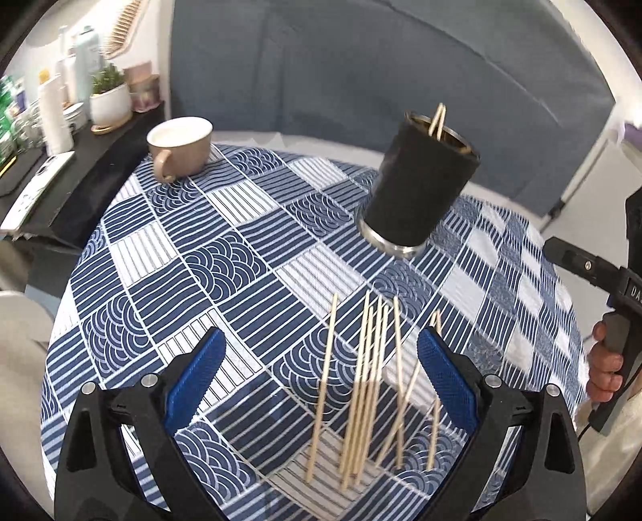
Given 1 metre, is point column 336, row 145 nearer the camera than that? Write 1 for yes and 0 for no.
1
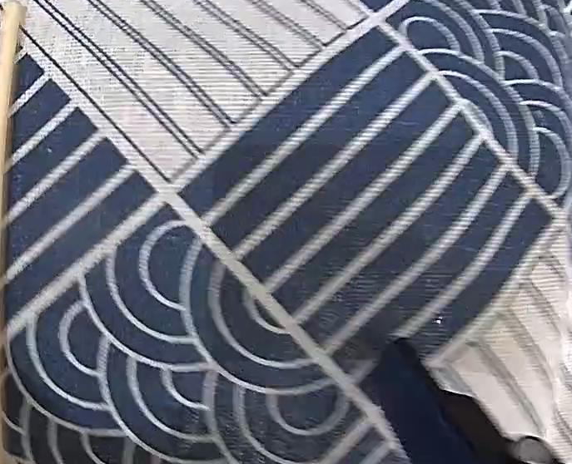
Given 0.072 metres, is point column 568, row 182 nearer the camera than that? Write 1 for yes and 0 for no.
0
